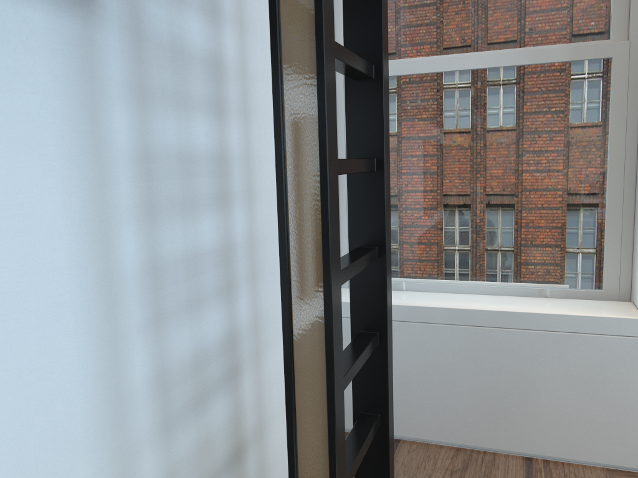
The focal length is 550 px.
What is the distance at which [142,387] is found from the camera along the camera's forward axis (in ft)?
4.69

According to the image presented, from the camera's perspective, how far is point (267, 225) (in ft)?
7.00

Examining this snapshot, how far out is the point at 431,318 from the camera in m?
2.57

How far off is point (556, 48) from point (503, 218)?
0.82 metres

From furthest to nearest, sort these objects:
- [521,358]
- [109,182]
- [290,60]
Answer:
[521,358] → [109,182] → [290,60]

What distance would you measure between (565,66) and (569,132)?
298mm

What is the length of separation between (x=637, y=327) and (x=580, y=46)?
1262 millimetres

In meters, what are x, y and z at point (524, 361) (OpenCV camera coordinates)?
(0.92, 0.54, 2.46)

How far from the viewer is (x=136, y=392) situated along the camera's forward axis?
4.61 ft

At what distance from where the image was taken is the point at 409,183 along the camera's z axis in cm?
285

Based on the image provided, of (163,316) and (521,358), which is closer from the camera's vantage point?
(163,316)

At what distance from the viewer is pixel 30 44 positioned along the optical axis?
1.08m

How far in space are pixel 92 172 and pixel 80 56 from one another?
252 millimetres

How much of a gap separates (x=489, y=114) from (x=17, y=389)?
2.31m

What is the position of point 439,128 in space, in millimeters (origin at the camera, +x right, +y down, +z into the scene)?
(603, -553, 2762)

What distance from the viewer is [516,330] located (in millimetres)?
2452

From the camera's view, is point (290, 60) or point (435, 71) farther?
point (435, 71)

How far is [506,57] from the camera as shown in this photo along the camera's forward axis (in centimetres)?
261

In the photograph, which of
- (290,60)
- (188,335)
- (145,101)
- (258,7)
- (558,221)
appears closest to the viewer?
(290,60)

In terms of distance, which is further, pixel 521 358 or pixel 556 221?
pixel 556 221

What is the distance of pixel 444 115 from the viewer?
2747mm

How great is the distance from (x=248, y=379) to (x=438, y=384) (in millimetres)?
1030

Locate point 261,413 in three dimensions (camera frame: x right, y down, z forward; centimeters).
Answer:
(-22, 67, 211)
